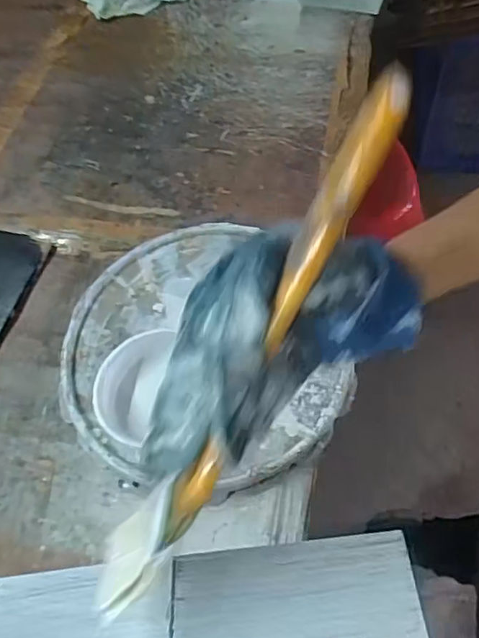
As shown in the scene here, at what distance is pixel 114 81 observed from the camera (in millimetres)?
810

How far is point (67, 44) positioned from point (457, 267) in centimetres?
85.2

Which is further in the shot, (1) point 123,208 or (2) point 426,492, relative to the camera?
(2) point 426,492

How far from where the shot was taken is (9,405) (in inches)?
22.55

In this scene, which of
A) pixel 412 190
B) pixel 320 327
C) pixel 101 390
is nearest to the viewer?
pixel 320 327

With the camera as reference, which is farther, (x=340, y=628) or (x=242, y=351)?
(x=340, y=628)

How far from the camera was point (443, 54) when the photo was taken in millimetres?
1283

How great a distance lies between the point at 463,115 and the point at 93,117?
110.6cm

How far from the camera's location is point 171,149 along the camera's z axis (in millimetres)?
724

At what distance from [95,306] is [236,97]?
37.5 centimetres

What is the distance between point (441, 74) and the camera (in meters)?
1.34

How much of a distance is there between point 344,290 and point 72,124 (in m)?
0.68

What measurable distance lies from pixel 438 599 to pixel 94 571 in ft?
3.44

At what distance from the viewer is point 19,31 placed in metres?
0.90

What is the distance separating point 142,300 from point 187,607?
404 millimetres

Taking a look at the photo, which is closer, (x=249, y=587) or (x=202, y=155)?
(x=249, y=587)

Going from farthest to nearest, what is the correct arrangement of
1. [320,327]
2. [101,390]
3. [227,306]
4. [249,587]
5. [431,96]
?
[431,96]
[101,390]
[249,587]
[320,327]
[227,306]

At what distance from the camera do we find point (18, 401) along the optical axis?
574mm

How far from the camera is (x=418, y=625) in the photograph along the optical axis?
222 mm

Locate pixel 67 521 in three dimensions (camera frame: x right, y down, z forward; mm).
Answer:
(-153, 179, 511)

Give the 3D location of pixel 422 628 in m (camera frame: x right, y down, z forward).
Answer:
(0.073, 0.122, 0.222)

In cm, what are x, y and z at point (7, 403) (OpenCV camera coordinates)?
(-23.4, 8.4, 57.5)

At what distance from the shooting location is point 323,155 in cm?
69.1
